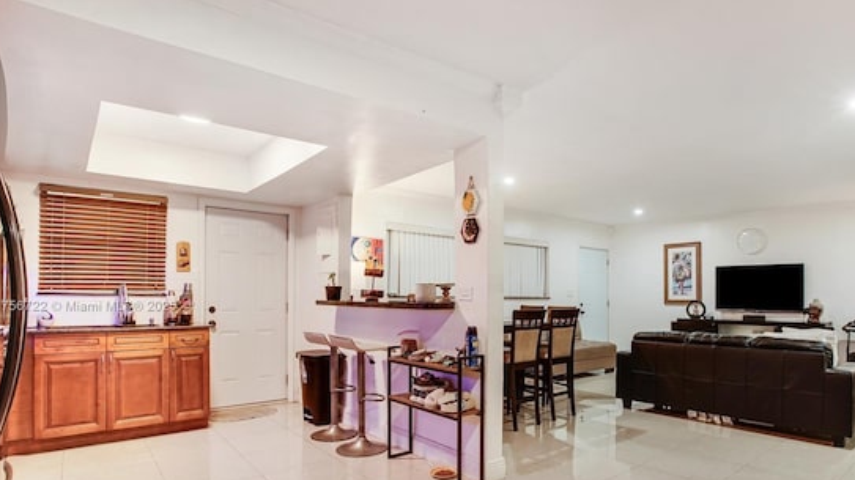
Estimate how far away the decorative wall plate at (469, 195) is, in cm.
309.1
